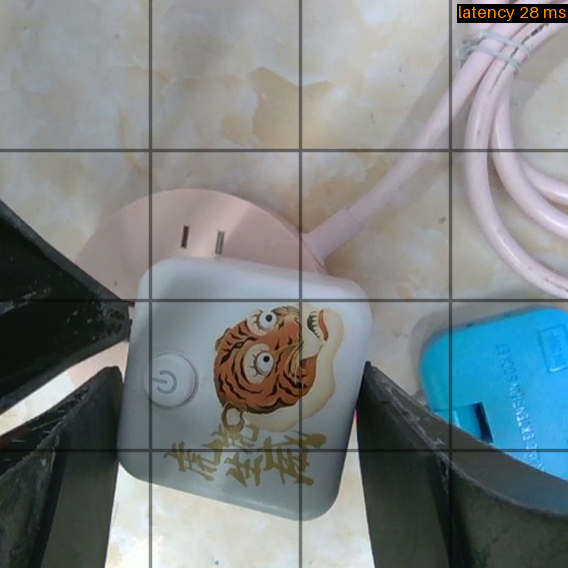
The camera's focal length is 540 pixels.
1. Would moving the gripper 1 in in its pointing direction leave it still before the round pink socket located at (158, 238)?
yes
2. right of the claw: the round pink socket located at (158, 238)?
no
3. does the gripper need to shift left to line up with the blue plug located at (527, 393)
no
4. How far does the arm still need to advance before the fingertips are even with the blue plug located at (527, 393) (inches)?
~0.4 in
